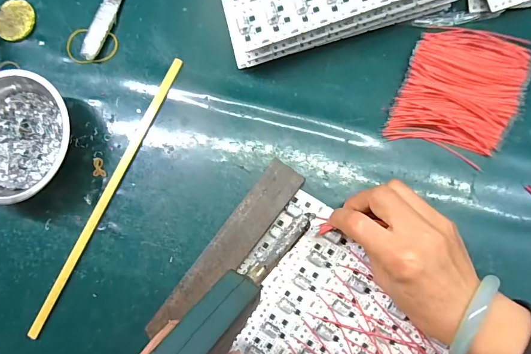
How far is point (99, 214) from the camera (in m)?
0.338
